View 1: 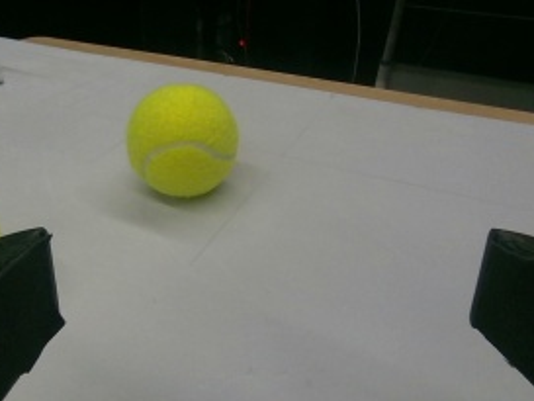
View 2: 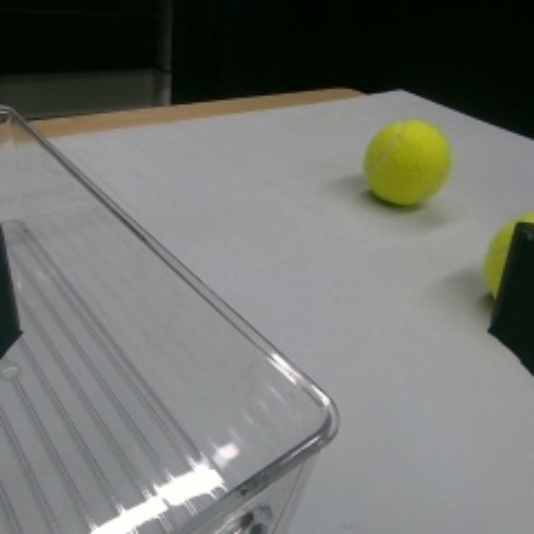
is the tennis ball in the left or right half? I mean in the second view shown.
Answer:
right
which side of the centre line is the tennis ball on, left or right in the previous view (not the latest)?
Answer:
left
